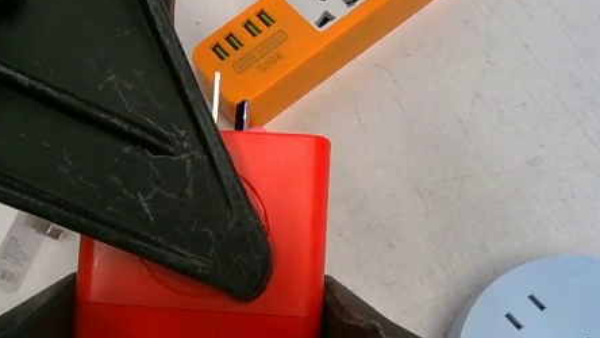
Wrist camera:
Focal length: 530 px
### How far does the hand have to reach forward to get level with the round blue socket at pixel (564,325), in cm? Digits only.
2.4

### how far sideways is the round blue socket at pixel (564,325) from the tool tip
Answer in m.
right by 0.145

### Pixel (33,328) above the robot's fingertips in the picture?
no

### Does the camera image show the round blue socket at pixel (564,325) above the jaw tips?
no

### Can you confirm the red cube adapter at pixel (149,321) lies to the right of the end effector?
no

